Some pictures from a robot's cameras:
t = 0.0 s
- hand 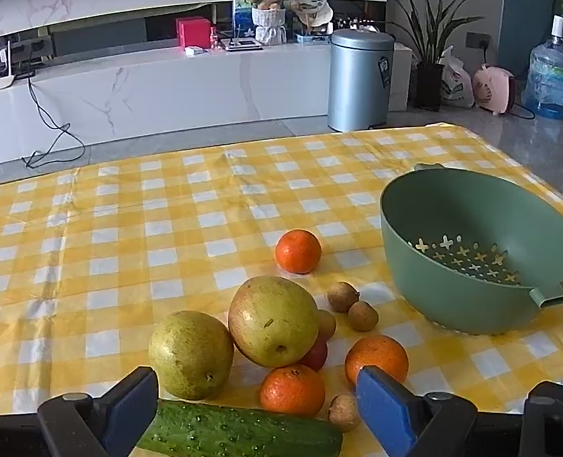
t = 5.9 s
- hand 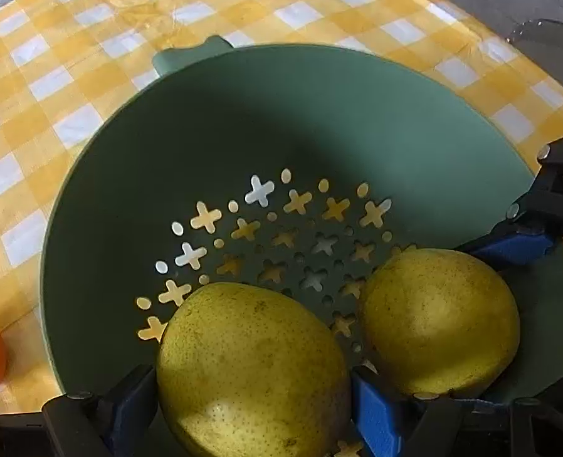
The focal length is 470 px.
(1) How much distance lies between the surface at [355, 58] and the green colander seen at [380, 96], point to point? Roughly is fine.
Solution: About 0.02 m.
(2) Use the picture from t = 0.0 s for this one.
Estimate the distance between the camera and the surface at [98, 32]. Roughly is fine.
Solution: 1.81 m, roughly.
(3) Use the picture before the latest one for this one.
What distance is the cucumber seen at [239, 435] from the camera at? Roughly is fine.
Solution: I'd say 0.27 m.
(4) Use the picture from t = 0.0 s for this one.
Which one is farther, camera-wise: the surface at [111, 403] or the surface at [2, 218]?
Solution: That would be the surface at [2, 218].
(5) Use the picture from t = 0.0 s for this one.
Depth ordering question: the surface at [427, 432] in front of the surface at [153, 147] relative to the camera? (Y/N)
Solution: Y
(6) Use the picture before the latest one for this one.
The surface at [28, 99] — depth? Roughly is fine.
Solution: It's about 1.58 m away.
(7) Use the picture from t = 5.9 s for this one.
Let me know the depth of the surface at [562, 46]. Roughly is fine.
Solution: Roughly 0.57 m.
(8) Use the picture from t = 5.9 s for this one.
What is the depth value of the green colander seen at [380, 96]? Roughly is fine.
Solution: 0.21 m or so.
